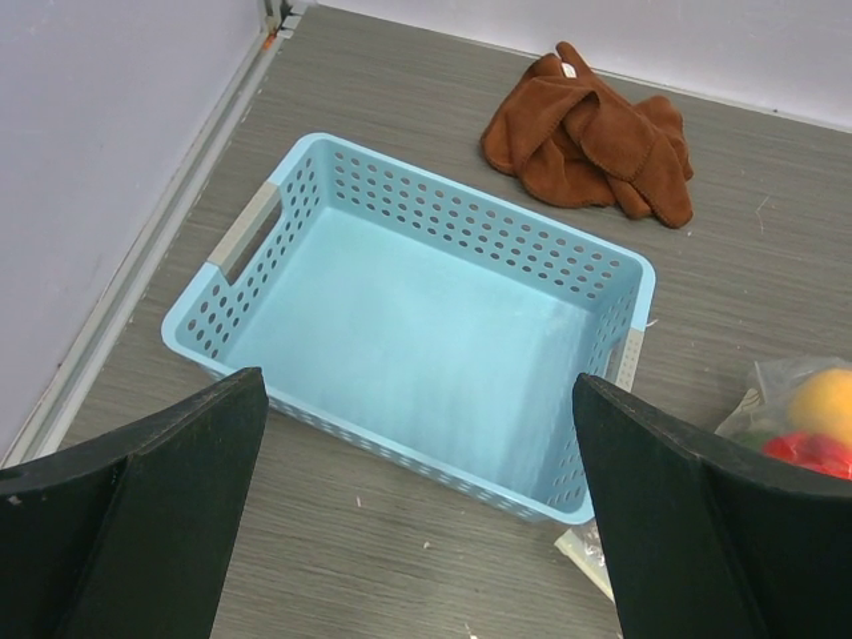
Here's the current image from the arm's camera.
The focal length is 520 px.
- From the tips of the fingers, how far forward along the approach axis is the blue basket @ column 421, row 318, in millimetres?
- 201 millimetres.
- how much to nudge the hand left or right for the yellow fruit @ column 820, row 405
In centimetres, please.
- 26.6 centimetres to the right.
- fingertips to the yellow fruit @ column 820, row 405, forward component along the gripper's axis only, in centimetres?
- 9.6 centimetres.
